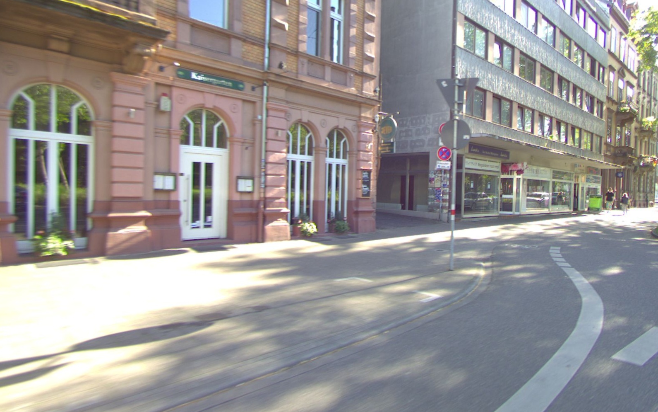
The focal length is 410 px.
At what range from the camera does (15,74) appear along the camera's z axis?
7640 mm

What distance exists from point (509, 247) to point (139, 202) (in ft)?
30.6

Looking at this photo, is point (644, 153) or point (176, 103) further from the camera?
point (644, 153)

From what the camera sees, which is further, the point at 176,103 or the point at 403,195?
the point at 403,195

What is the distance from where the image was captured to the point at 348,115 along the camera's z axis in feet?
43.2

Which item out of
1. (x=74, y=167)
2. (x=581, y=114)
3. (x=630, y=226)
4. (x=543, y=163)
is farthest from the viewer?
(x=581, y=114)

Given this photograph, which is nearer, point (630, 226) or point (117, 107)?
point (117, 107)

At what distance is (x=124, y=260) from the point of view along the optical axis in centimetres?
783

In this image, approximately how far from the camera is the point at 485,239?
1258 cm

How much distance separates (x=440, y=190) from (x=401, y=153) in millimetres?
3952

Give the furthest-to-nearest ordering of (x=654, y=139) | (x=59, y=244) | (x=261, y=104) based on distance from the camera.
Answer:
(x=654, y=139) → (x=261, y=104) → (x=59, y=244)

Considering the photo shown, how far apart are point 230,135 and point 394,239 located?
527 cm

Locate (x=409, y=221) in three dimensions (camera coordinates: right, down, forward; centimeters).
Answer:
(325, 59, 1639)

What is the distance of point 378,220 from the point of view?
16.1 meters

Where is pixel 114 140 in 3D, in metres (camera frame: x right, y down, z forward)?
(-4.41, -1.31, 8.65)

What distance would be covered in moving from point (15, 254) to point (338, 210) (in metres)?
8.14

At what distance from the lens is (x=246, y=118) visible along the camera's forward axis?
10.9 m

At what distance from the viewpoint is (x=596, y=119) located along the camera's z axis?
3079 centimetres

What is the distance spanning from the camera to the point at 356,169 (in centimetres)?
1354

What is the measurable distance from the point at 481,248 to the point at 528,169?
1436cm

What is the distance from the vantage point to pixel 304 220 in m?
12.1

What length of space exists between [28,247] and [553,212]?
26517mm

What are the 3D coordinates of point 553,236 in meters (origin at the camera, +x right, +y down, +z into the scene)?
(7.49, 0.97, 13.42)
